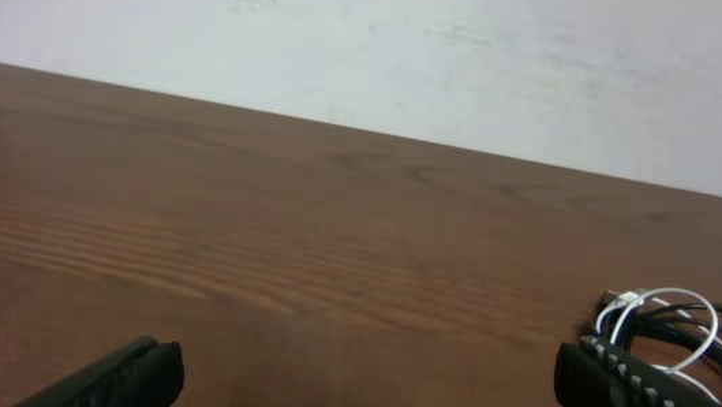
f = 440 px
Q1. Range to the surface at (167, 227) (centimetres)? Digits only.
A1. 37.2

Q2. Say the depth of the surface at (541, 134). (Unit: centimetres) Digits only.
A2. 59.8

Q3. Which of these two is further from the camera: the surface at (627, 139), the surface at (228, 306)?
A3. surface at (627, 139)

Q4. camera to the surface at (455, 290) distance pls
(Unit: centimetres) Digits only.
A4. 36.1

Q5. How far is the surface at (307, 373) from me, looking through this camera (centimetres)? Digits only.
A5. 27.4

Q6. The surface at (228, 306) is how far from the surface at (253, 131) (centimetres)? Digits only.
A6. 29.2

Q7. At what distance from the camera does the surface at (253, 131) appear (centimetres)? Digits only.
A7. 55.1

